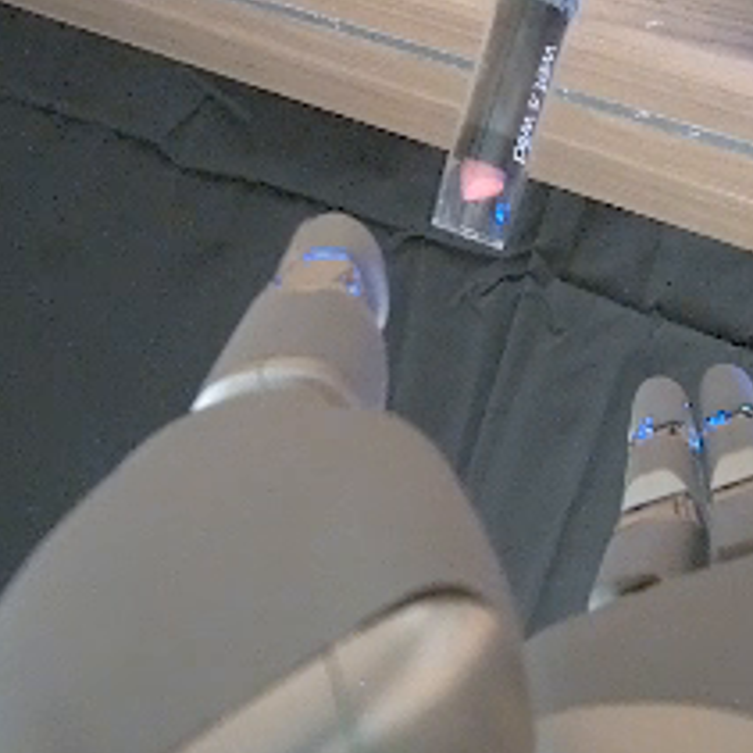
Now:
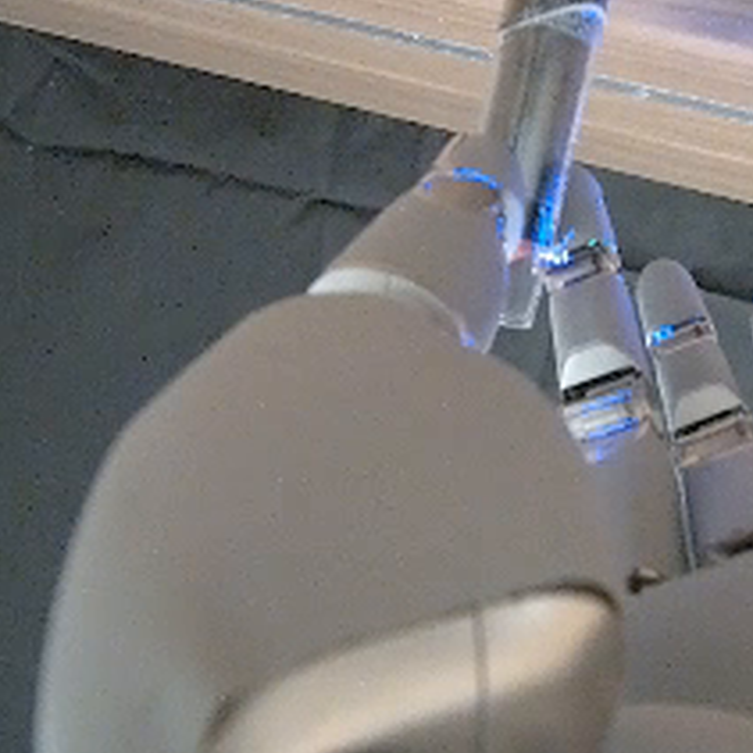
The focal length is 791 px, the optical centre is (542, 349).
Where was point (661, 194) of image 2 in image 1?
[734, 259]
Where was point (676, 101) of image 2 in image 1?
[722, 143]
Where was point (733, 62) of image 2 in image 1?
out of view
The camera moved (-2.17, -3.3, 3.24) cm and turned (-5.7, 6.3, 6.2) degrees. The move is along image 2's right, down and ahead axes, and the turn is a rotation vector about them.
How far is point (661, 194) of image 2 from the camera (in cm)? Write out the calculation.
Match in image 1: (734, 259)
Lens distortion: small, but non-square pixels can throw off triangulation
Depth by eye ≈ 63.0 cm
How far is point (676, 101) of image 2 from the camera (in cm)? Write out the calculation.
Match in image 1: (722, 143)
Lens distortion: small, but non-square pixels can throw off triangulation
Depth by eye ≈ 29.9 cm
